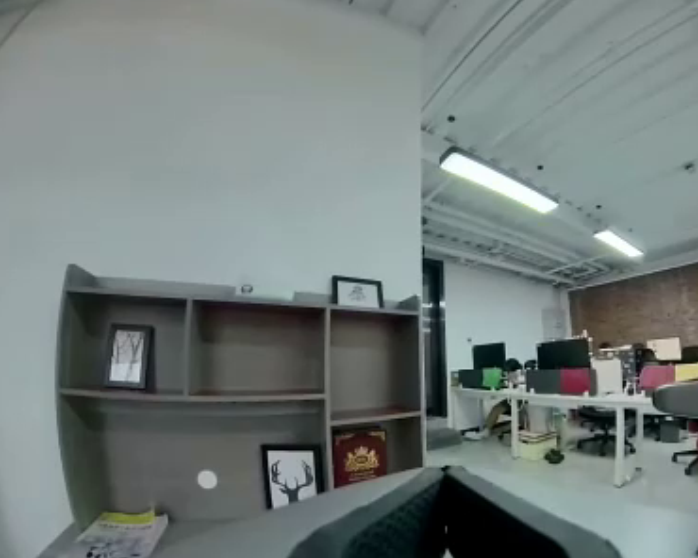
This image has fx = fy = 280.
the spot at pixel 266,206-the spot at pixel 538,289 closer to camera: the spot at pixel 266,206
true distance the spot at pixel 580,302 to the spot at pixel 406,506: 6.1 meters
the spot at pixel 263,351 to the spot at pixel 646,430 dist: 4.5 meters
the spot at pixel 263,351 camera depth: 0.8 meters
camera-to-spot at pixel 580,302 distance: 4.3 meters
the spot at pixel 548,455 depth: 2.1 meters
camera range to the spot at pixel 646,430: 2.0 meters
